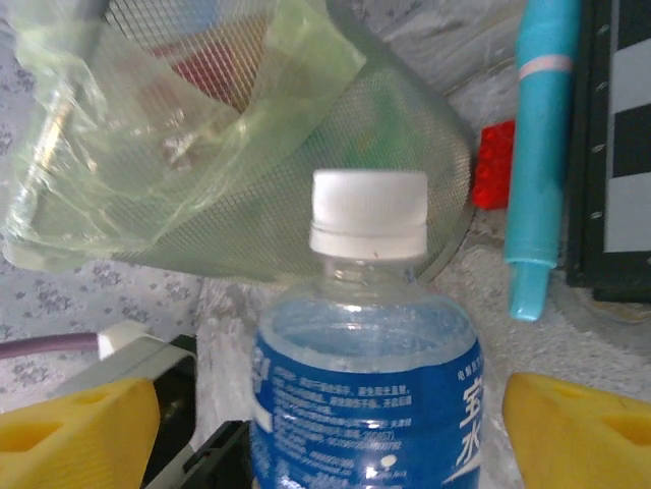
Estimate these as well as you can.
The gap between the jaw tips and the red block is about 253 mm.
Looking down the gripper's axis, the fingertips are behind the teal tube by 230 mm.
The side-to-side move that centers the gripper on the teal tube is 149 mm right.
In the tool frame, the blue-labelled bottle at (369, 389) is offset from the fingertips by 8 mm right, 8 mm up and 6 mm back.
